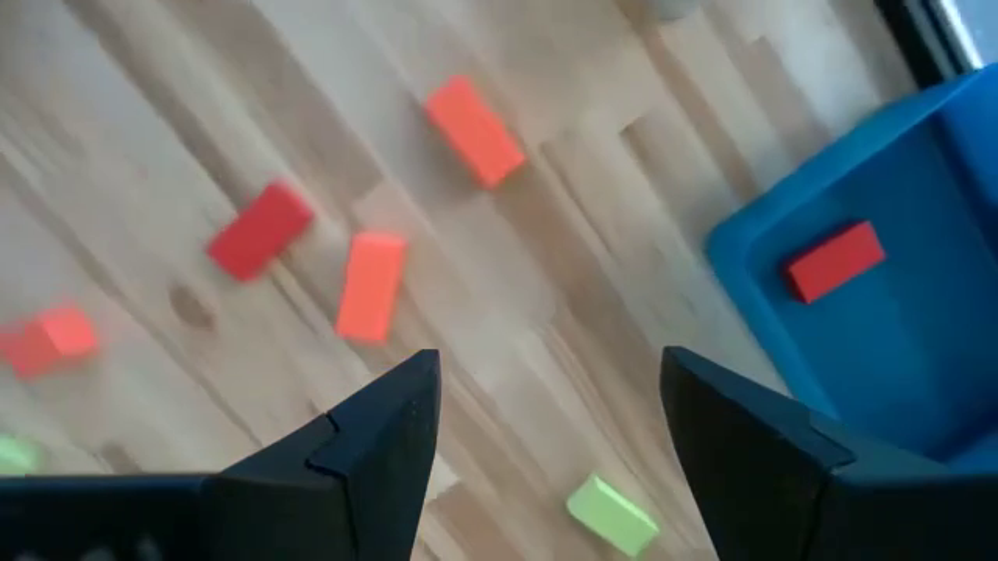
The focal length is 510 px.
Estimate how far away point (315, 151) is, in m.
0.312
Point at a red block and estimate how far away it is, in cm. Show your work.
Location: (847, 254)
Edge pixels: (793, 286), (876, 237)
Span in the image = √((876 − 793)² + (286 − 237)²) = 96 px
Physical span ≈ 6.4 cm
Depth = focal length × physical span ÷ span in the image = 510 × 6.4 ÷ 96 = 34.0 cm
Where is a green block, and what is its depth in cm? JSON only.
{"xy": [19, 452], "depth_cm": 31.9}
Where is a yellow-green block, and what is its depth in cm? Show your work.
Location: (601, 508)
Edge pixels: (599, 534), (627, 498)
Span in the image = √((627 − 599)² + (534 − 498)²) = 46 px
Physical span ≈ 3.4 cm
Depth = focal length × physical span ÷ span in the image = 510 × 3.4 ÷ 46 = 37.7 cm
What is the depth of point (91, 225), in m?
0.308
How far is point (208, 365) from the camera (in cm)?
32.8
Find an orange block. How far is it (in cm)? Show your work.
Location: (376, 264)
Edge pixels: (347, 282), (396, 291)
Span in the image = √((396 − 347)² + (291 − 282)²) = 50 px
Physical span ≈ 2.9 cm
Depth = focal length × physical span ÷ span in the image = 510 × 2.9 ÷ 50 = 29.6 cm
